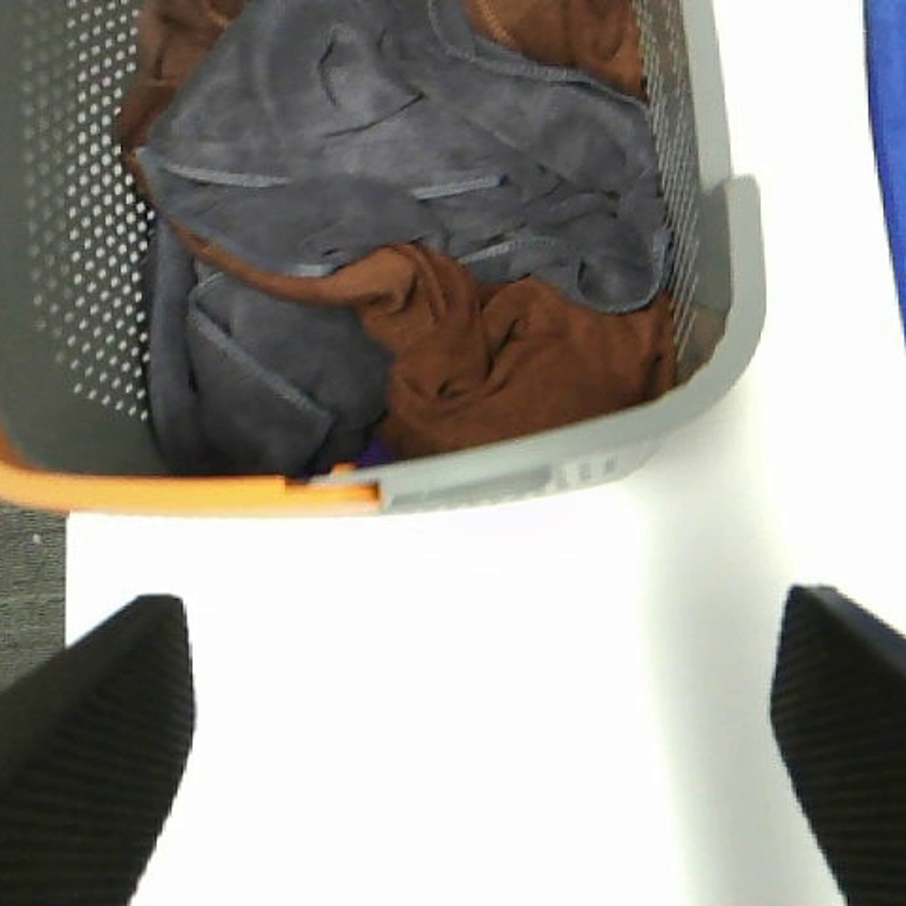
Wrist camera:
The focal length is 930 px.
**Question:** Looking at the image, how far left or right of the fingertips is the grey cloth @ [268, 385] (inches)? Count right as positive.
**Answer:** -3.5

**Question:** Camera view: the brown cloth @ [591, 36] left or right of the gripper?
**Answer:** right

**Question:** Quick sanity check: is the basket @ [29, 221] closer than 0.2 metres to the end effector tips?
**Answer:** nope

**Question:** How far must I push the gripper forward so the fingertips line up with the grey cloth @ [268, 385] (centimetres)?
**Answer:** 29.0

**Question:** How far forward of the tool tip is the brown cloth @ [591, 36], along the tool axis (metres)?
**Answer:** 0.373

